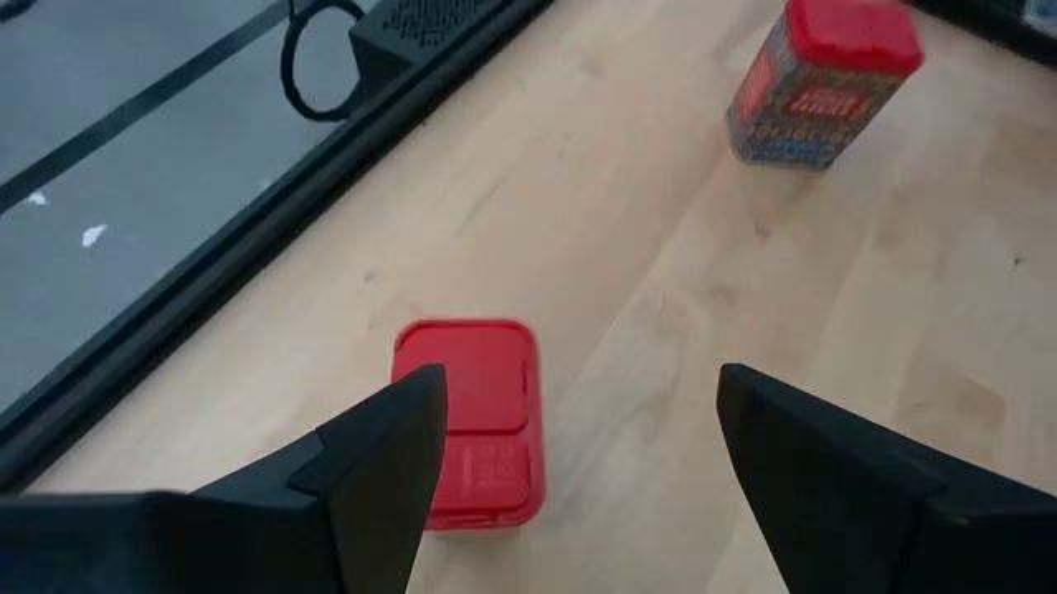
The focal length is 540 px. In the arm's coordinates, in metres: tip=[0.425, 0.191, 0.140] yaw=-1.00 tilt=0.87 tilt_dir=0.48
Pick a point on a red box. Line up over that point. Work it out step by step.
Red box: at (489, 487)
Going straight down, the gripper lands at: (546, 464)
Gap right in the image ≈ -0.017 m
Gap up in the image ≈ -0.008 m
Image right, in the arm's axes = (cos(yaw), sin(yaw)) = (cos(-1.00), sin(-1.00)) = (0.540, -0.841)
Image up, in the arm's axes = (-sin(yaw), cos(yaw)) = (0.841, 0.540)
Move = gap right × image right + gap up × image up = -0.017 × (0.540, -0.841) + (-0.008) × (0.841, 0.540) = (-0.016, 0.010) m
New position = tip + move = (0.425, 0.191) + (-0.016, 0.010) = (0.409, 0.201) m
Length of the move = √((-0.016)² + 0.010²) = 0.019 m
Lined up to begin with (within 0.02 m)? 0.019 < 0.02, so yes
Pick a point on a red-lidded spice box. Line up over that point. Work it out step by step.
Red-lidded spice box: at (838, 56)
Going straight down, the gripper lands at: (546, 464)
Gap right in the image ≈ 0.143 m
Gap up in the image ≈ 0.192 m
Image right, in the arm's axes = (cos(yaw), sin(yaw)) = (cos(-1.00), sin(-1.00)) = (0.540, -0.841)
Image up, in the arm's axes = (-sin(yaw), cos(yaw)) = (0.841, 0.540)
Move = gap right × image right + gap up × image up = 0.143 × (0.540, -0.841) + 0.192 × (0.841, 0.540) = (0.239, -0.017) m
New position = tip + move = (0.425, 0.191) + (0.239, -0.017) = (0.664, 0.174) m
Length of the move = √(0.239² + (-0.017)²) = 0.240 m
Lined up to begin with (within 0.02 m)? 0.240 ≥ 0.02, so no
